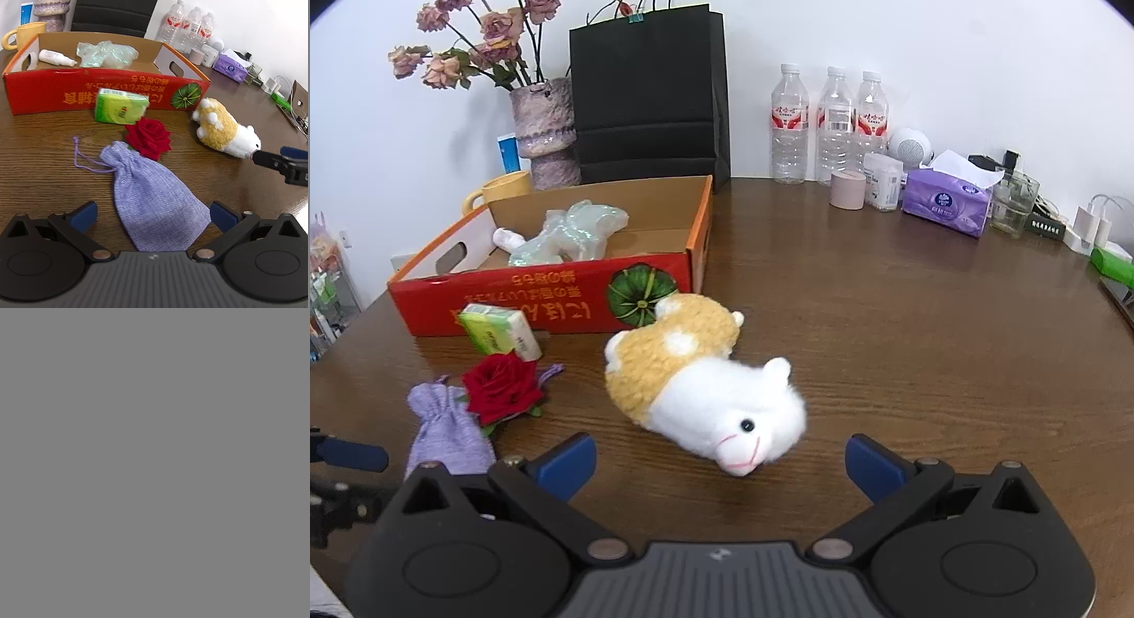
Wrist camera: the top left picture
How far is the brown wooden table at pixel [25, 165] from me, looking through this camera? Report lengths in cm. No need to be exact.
17
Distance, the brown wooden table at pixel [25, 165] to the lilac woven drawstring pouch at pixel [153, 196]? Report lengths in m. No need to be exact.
0.15
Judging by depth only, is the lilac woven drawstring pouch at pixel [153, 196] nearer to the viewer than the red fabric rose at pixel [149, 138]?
Yes
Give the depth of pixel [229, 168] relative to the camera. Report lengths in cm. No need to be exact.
27
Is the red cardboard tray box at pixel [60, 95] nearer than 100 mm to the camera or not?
No
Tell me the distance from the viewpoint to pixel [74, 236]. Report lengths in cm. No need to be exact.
7
